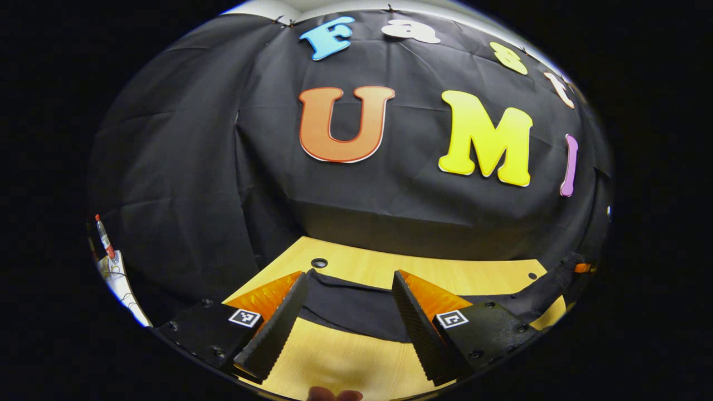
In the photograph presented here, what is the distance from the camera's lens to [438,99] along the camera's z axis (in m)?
0.372

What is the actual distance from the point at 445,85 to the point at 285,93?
507mm

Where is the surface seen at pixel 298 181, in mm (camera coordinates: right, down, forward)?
(-184, -78, 547)

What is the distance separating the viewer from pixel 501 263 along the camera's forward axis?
0.485m

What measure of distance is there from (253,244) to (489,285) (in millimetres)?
900

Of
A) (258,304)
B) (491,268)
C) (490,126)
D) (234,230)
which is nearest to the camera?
(258,304)

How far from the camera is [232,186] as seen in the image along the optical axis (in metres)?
0.547

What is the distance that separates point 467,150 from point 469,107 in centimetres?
14.5

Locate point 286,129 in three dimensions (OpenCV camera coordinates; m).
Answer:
(-0.226, -0.274, 0.506)

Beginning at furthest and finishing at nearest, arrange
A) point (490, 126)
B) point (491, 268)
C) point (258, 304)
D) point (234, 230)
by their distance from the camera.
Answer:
point (234, 230)
point (491, 268)
point (490, 126)
point (258, 304)

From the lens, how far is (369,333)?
0.260 m

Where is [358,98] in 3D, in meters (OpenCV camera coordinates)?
(0.008, -0.347, 0.437)

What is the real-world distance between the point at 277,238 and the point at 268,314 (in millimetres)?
679

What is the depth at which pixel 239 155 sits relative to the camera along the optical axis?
538 mm

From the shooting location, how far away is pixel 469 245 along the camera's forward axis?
49.5 centimetres

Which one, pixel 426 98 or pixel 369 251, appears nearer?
pixel 426 98

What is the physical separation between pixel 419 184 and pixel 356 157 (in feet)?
0.627

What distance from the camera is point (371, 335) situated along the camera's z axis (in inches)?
10.07

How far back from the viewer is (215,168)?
0.479 metres

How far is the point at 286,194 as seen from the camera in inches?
22.56

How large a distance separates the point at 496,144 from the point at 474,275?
0.465 meters

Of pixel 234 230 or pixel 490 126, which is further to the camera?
pixel 234 230

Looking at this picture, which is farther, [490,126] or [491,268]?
[491,268]
